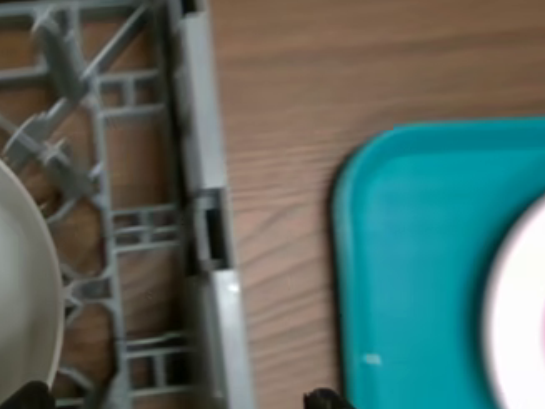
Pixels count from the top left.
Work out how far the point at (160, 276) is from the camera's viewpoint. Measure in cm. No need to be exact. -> 28 centimetres
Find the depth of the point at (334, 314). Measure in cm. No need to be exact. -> 30 centimetres
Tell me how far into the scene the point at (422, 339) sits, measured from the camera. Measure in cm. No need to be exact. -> 31 centimetres
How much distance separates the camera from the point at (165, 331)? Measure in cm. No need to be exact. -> 28 centimetres
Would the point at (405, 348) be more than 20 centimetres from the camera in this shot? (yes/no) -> yes
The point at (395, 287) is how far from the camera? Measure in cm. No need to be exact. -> 31 centimetres
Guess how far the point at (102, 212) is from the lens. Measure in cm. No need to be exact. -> 27 centimetres
